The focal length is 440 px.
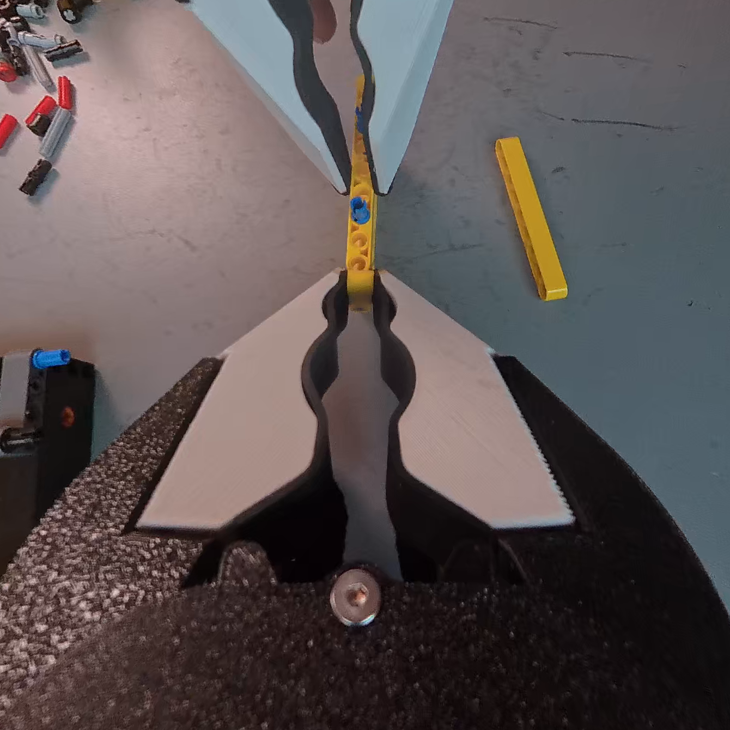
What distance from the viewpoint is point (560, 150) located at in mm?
177

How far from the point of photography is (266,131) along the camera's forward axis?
182 millimetres

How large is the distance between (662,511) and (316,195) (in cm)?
15.7

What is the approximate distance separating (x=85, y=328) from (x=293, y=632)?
15.8cm

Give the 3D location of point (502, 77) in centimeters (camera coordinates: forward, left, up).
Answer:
(18.4, -6.2, 13.2)

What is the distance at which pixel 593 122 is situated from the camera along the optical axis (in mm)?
179

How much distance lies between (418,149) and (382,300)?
0.10 m

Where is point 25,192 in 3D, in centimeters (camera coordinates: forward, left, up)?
(17.4, 14.0, 7.2)

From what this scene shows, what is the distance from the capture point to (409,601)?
0.06 m

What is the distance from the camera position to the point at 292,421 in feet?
0.27

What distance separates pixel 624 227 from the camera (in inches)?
6.69

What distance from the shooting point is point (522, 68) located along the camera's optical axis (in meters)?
0.18

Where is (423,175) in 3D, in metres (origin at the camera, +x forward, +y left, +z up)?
(0.176, -0.024, 0.081)

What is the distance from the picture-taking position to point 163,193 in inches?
6.98

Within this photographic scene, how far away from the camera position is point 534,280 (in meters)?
0.17

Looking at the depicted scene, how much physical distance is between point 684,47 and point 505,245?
0.441 feet
